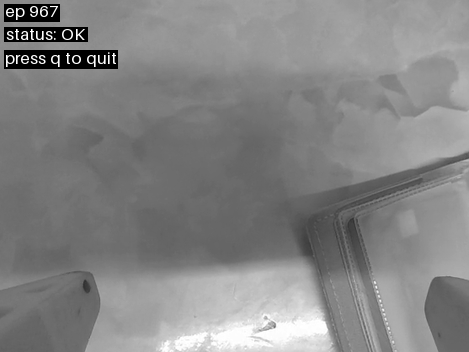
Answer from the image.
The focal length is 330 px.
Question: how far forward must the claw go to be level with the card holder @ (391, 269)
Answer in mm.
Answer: 46

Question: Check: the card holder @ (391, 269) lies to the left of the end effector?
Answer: No

